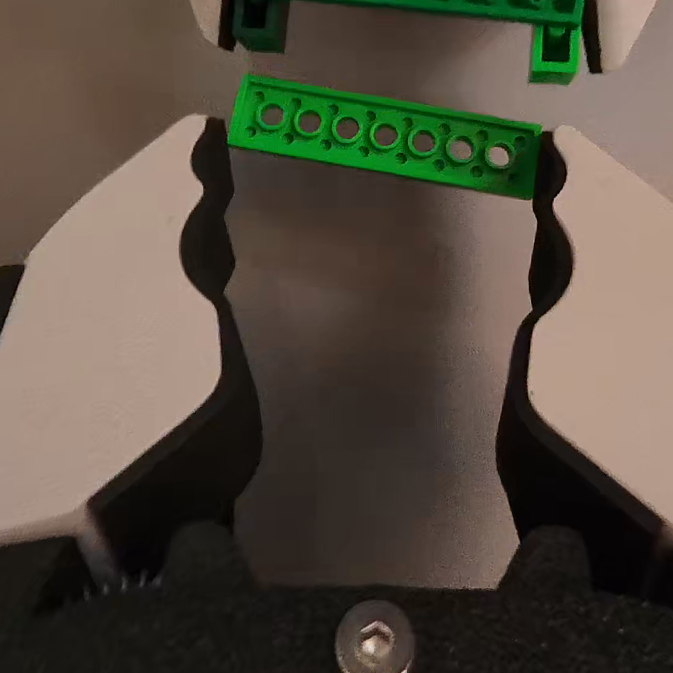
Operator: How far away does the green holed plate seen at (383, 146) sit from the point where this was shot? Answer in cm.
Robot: 13.6 centimeters
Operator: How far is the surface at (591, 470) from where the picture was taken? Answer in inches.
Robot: 2.7 inches
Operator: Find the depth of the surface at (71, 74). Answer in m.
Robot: 0.169 meters
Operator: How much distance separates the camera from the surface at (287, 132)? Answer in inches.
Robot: 5.4 inches
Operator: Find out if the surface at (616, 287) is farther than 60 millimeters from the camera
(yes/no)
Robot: Yes
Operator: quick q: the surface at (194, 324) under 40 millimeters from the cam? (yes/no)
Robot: No
